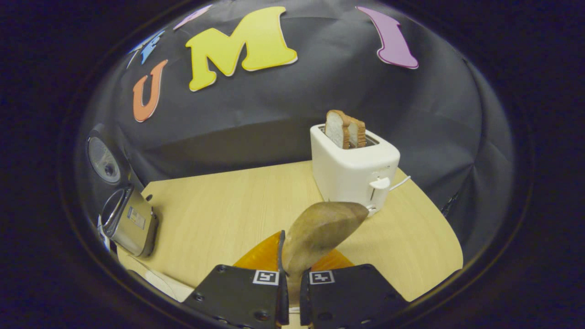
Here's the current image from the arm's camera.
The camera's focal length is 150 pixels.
Tell me if point 311,199 is farther away than point 244,233. Reply YES or NO.

YES.

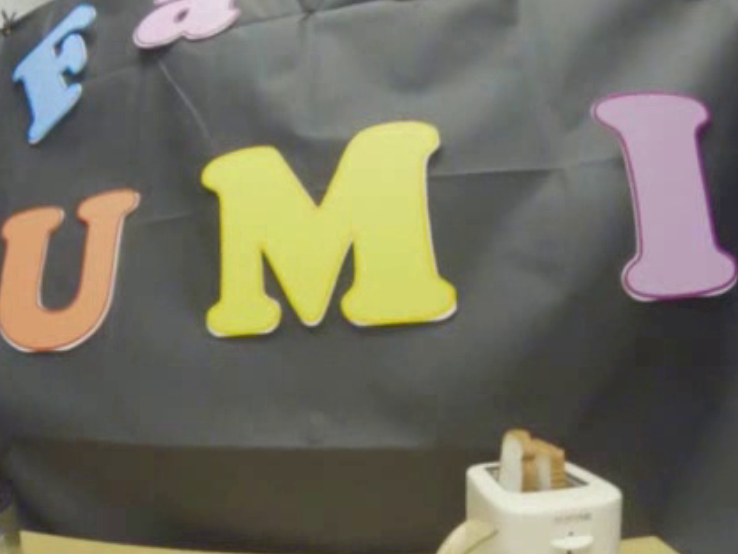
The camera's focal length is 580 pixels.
Tell me if point 583,515 is farther away than point 16,285. Reply YES or NO.

NO.

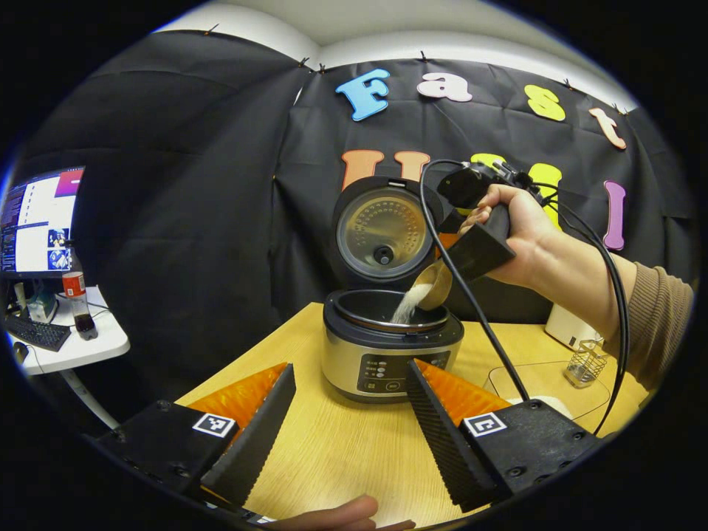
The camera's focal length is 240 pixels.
Tell me if point 459,430 is farther away than point 386,243. Reply YES or NO.

NO.

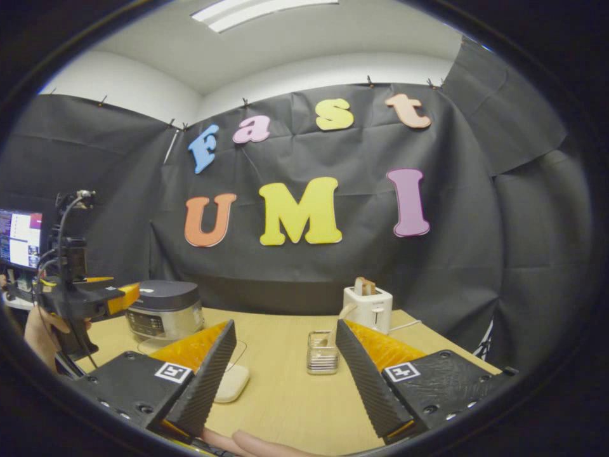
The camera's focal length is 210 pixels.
Tell me if point 264,156 is farther away than point 384,151. Reply YES or NO.

YES.

